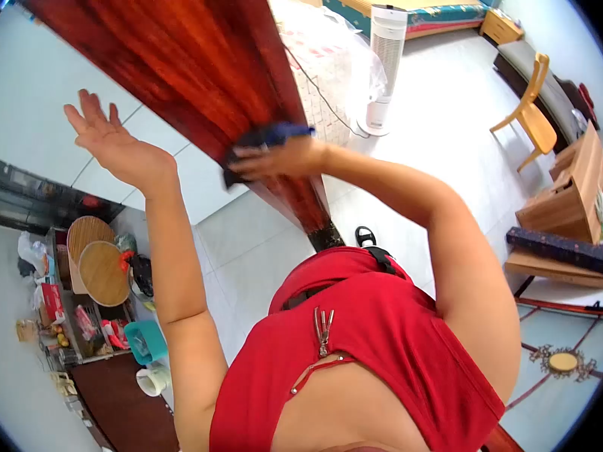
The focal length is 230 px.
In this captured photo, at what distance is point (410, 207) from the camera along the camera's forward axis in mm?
334

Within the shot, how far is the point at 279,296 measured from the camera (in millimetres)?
449

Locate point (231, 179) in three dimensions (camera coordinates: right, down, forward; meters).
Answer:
(-0.131, -0.087, 0.413)

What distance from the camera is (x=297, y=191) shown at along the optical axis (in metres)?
0.768

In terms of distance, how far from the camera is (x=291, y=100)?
334 millimetres

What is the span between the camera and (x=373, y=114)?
1.399 meters

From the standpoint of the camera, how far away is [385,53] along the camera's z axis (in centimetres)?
80.7

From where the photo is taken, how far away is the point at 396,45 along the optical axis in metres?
0.747

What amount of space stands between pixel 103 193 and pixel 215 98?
1.057m

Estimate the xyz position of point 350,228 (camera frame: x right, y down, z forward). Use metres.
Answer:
(0.314, 0.018, 1.457)

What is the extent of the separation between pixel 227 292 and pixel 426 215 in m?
1.390

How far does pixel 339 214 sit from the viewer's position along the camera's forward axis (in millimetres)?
1469

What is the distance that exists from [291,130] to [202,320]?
1.098 ft

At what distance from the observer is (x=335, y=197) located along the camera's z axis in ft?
4.833

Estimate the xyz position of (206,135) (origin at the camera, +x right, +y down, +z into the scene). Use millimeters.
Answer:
(-143, -137, 310)

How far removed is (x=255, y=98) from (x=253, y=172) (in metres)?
0.154
